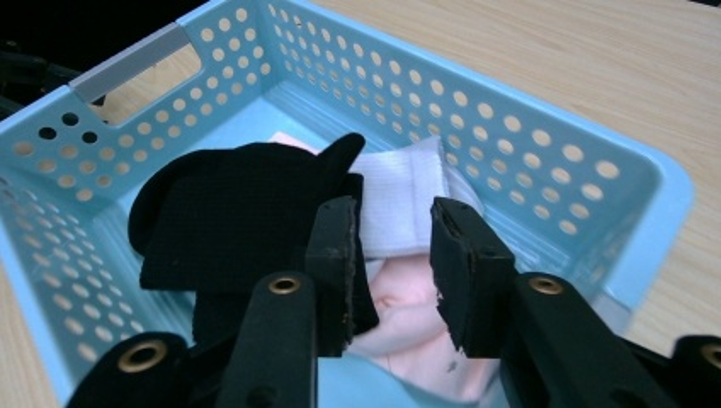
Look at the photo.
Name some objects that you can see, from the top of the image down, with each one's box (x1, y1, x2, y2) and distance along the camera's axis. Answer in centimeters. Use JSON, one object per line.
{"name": "blue plastic basket", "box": [0, 0, 692, 405], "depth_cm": 17.2}
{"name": "white sock", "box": [350, 136, 449, 258], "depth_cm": 21.9}
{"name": "pink sock", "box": [349, 255, 498, 403], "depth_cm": 18.1}

